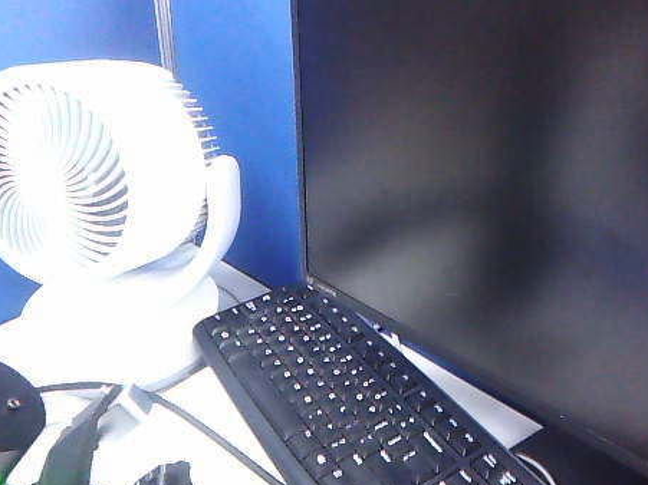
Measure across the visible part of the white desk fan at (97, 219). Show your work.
True size ≈ 29.7 cm
Opposite edges: (97, 60), (97, 378)
Size in pixels = 378 - 60 = 318 px
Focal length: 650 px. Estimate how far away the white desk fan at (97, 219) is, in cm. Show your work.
Depth = focal length × true size / size in pixels = 650 × 29.7 / 318 = 60.7 cm
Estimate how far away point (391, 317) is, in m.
0.47
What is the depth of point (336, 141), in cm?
43.9
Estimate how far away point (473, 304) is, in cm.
41.0
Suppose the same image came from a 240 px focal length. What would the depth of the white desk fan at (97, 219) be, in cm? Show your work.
Depth = focal length × true size / size in pixels = 240 × 29.7 / 318 = 22.4 cm
